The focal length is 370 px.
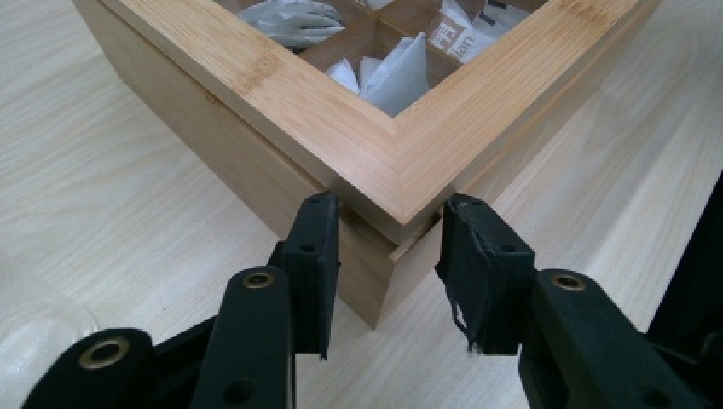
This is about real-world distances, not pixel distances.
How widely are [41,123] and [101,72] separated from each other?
50mm

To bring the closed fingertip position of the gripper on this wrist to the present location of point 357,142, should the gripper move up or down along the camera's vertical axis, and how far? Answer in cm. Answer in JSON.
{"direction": "up", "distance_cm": 2.2}

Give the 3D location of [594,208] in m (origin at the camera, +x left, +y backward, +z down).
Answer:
(-0.125, -0.198, 0.002)

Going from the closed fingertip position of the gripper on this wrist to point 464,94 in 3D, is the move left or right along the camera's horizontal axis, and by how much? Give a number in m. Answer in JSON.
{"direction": "right", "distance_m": 0.017}

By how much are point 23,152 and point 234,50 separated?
181 millimetres

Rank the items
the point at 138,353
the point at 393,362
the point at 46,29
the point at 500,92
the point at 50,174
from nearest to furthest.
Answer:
1. the point at 138,353
2. the point at 500,92
3. the point at 393,362
4. the point at 50,174
5. the point at 46,29

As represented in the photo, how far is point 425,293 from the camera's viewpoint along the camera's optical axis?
17.0cm

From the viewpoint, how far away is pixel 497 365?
15.4 centimetres

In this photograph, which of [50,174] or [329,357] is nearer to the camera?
[329,357]

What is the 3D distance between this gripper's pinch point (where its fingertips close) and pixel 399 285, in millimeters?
20

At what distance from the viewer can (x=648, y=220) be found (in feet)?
0.64

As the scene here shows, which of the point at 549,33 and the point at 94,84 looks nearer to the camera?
the point at 549,33

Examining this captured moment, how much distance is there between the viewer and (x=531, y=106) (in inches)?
3.89

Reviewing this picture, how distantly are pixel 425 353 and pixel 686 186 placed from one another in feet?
0.59

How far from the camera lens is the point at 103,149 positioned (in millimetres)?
209

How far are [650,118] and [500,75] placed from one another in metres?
0.20

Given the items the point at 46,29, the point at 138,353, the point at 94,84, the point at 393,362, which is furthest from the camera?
the point at 46,29

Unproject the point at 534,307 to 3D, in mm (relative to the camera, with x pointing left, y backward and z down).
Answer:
(-32, -68, 19)

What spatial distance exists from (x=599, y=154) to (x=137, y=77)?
0.873 ft

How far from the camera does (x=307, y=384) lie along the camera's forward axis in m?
0.15

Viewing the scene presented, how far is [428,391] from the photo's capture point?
0.487ft

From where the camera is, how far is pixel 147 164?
8.03 inches

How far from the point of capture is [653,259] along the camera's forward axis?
7.18 inches

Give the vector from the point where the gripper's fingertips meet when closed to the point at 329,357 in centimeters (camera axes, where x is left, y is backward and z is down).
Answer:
(2.3, -4.1, 5.6)

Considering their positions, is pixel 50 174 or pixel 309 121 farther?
pixel 50 174

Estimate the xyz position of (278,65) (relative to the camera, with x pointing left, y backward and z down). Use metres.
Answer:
(0.023, -0.102, -0.038)
